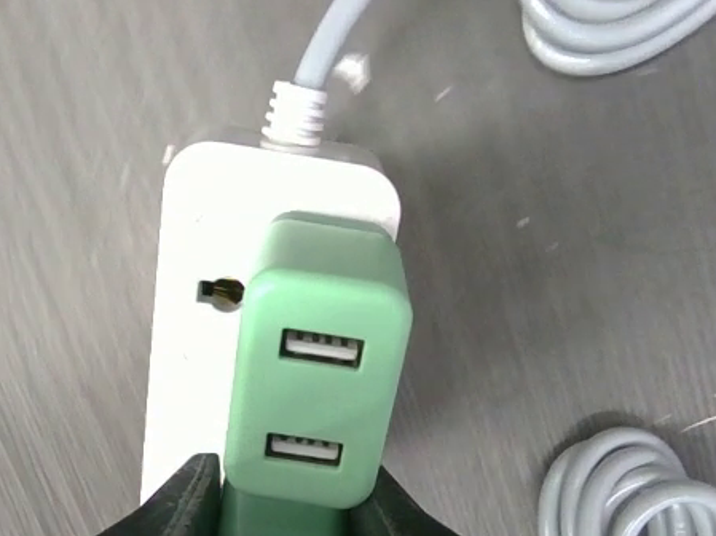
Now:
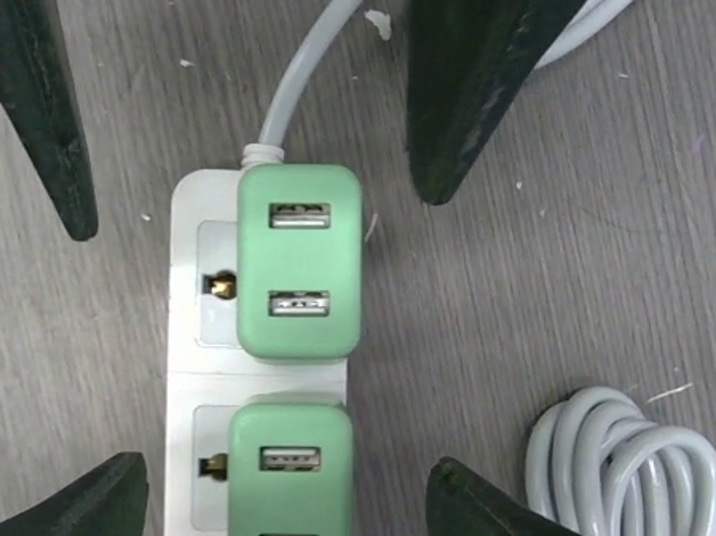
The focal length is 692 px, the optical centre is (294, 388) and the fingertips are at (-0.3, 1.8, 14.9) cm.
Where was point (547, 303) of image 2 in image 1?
[561, 341]
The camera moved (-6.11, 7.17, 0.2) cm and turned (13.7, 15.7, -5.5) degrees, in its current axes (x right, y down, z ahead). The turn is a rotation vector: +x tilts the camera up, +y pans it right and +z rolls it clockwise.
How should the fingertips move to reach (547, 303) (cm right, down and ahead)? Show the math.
Match in image 1: (561, 341)
Lens distortion: small
With the camera's turn undone = (561, 341) rotated by (-13.7, -15.7, 5.5) degrees = (357, 522)
Shift in y = 522 - 303 = 219 px
Pixels from centre = 522 - 388 = 134 px
Depth = (focal length · move down - pixels from centre · move ahead) / shift = (692 · 7.17 - 134 · 0.2) / 219 = (4961.64 - 26.8) / 219 = 4934.84 / 219 = 22.5 cm
Right of the camera = (x - centre x) · depth / focal length = (547 - 294) · 22.5 / 692 = 8.2 cm
Down from the camera = (y - centre y) · depth / focal length = (303 - 388) · 22.5 / 692 = -2.8 cm
From the fingertips = (right, down, depth) - fingertips = (8.2, -2.8, 22.5) - (-0.3, 1.8, 14.9) = (8.5, -4.6, 7.6) cm
Between the fingers? no
